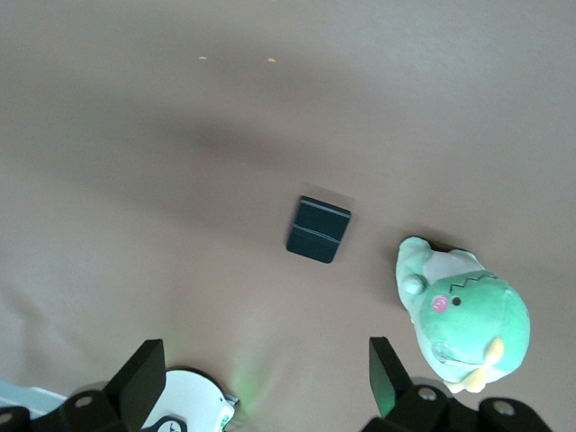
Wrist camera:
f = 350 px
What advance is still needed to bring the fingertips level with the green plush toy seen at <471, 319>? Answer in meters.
0.153 m or so.
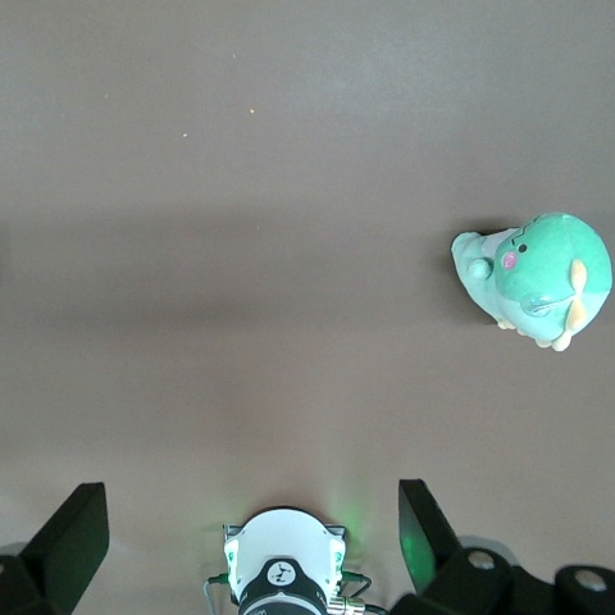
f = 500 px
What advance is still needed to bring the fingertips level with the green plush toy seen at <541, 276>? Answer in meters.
0.294 m or so.
